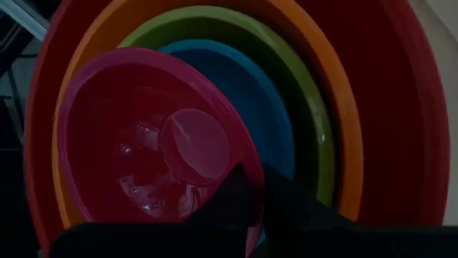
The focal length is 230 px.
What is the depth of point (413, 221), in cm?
9.5
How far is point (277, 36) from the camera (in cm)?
12.8
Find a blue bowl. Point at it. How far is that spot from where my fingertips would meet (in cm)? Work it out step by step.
Where the fingertips would meet: pixel (252, 169), depth: about 10.9 cm
Blue bowl: pixel (232, 72), depth: about 13.9 cm
Forward = object depth - fingertip depth = 13.9 - 10.9 = 3.0 cm
Right of the fingertips: about -0.9 cm
Down from the fingertips: about -5.3 cm
Straight-line distance = sqrt(forward^2 + right^2 + down^2) = sqrt(3.0^2 + (-0.9)^2 + (-5.3)^2) = 6.2 cm
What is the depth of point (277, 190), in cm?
7.8
